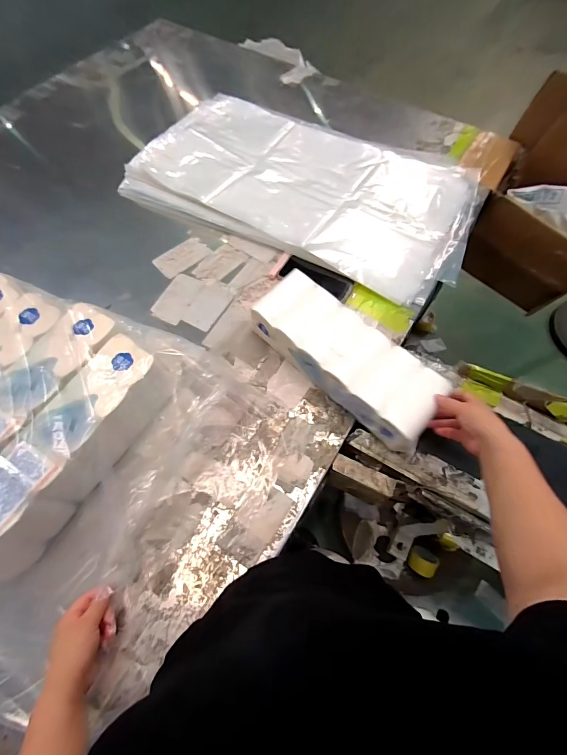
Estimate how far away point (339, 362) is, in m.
0.62
